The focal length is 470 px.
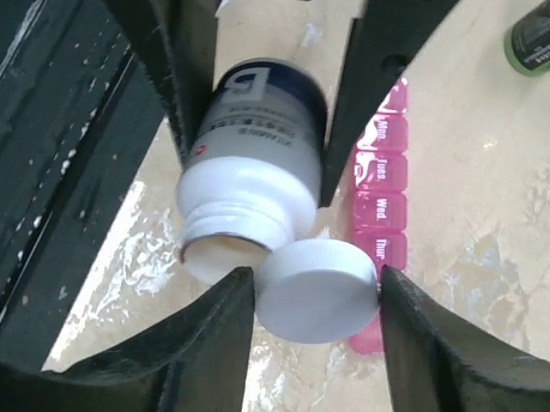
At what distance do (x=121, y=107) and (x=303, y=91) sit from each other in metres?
0.192

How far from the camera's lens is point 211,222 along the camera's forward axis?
0.148 m

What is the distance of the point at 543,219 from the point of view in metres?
0.370

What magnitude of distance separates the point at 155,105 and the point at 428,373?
30.3 centimetres

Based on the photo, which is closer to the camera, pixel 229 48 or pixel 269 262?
pixel 269 262

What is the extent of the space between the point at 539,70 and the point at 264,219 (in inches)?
12.97

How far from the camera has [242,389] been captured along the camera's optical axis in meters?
0.130

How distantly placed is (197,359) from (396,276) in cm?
6.5

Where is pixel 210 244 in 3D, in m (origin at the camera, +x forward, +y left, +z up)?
(0.149, 0.020, -0.012)

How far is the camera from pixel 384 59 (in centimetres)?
13.7

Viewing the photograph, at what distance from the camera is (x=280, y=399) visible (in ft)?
1.088

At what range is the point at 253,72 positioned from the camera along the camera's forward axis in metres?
0.190

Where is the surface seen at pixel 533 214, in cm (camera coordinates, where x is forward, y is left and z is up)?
(37.0, -21.3, -0.7)

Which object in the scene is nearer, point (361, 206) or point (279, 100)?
point (279, 100)

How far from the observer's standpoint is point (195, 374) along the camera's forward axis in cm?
8.2

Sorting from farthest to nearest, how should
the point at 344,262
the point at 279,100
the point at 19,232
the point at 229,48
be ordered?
the point at 229,48, the point at 19,232, the point at 279,100, the point at 344,262

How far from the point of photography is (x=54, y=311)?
333 millimetres

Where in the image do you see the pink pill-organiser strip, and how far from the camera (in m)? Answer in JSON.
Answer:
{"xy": [382, 201], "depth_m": 0.331}
